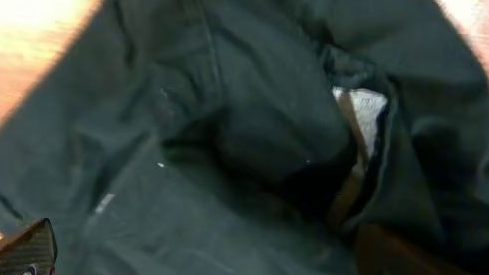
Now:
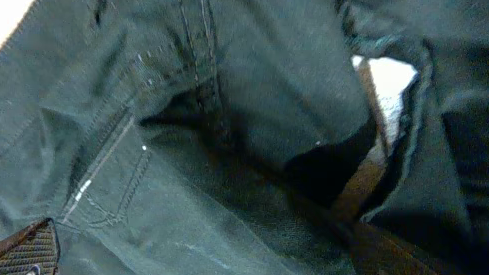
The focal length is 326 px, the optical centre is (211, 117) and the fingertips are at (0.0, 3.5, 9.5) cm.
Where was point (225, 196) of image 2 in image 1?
[231, 205]
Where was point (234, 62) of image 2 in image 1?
[237, 96]
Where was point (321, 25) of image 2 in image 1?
[305, 65]
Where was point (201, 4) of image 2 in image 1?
[210, 52]
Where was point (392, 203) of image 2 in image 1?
[370, 211]
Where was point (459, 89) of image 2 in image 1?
[422, 116]
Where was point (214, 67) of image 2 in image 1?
[221, 100]
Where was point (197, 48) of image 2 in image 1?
[207, 86]
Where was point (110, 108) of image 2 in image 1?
[135, 133]
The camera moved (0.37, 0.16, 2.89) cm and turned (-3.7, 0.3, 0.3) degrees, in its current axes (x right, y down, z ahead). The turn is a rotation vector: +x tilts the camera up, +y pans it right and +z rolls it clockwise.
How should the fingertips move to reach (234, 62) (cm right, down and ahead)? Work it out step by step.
In image 1: (237, 96)
Lens distortion: small, but there's too little parallax to triangulate reliably
Estimated depth: about 14.7 cm
Right of the camera = (x - centre x) * depth / focal length = (234 - 211) * 14.7 / 326 = 1.0 cm
Down from the camera = (y - centre y) * depth / focal length = (62 - 117) * 14.7 / 326 = -2.5 cm
From the fingertips = (right, down, depth) - fingertips = (1.0, -2.5, 14.7) - (0.0, 3.5, 9.5) = (1.0, -6.0, 5.2) cm
Would closing now pinch that exact spot? no
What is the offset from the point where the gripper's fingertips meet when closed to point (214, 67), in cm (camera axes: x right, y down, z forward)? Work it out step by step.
In image 1: (221, 100)
Lens distortion: small, but there's too little parallax to triangulate reliably
Estimated depth: about 14.7 cm
Right of the camera = (x - centre x) * depth / focal length = (214 - 211) * 14.7 / 326 = 0.1 cm
Down from the camera = (y - centre y) * depth / focal length = (67 - 117) * 14.7 / 326 = -2.3 cm
From the fingertips = (right, down, depth) - fingertips = (0.1, -2.3, 14.7) - (0.0, 3.5, 9.5) = (0.1, -5.8, 5.2) cm
Would closing now pinch that exact spot? no
